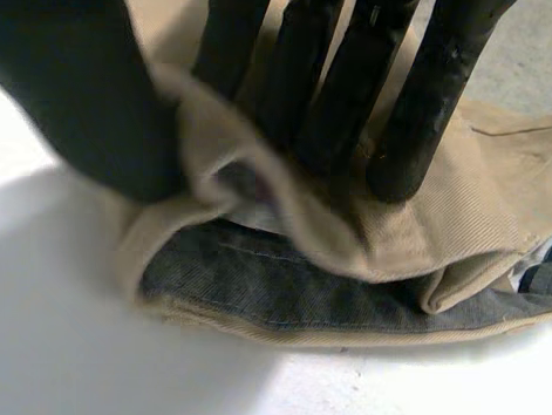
Q: Measure the straight-line distance from the spot at x=489, y=77 to the spot at x=503, y=45. (in millimetres) Answer in a sentence.
A: The Euclidean distance from the spot at x=489, y=77 to the spot at x=503, y=45 measures 42 mm.
Q: does the spot at x=511, y=20 sit further than 1000 mm away from the lens
A: No
Q: As seen in the photo, which lies farther from the camera: the spot at x=498, y=388 or the spot at x=503, y=45? Answer in a sentence.
A: For the spot at x=498, y=388 versus the spot at x=503, y=45, the deeper object is the spot at x=503, y=45.
Q: I wonder if the spot at x=516, y=19 is further away from the camera than the spot at x=449, y=385.
A: Yes
